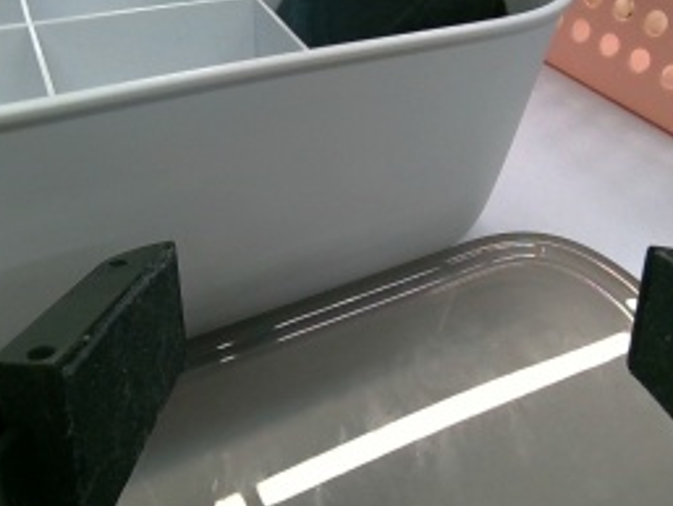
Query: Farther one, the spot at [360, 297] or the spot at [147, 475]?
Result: spot at [360, 297]
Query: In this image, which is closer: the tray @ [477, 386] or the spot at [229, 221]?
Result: spot at [229, 221]
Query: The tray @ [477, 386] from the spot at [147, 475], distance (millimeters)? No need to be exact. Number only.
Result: 82
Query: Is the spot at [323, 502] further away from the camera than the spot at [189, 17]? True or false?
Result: false
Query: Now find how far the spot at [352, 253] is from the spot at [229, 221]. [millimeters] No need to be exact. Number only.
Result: 41
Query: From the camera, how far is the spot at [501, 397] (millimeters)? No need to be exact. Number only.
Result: 142
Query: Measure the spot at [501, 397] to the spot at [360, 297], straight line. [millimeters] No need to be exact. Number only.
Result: 46
